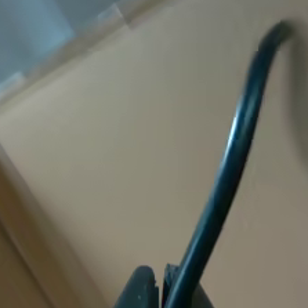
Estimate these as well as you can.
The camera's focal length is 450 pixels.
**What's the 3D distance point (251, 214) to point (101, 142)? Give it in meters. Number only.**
0.292

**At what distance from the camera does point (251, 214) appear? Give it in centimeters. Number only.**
68.1

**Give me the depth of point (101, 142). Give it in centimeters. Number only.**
80.3

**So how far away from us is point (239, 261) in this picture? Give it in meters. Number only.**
0.742

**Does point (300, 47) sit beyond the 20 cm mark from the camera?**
Yep

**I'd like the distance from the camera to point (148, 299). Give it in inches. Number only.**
3.0

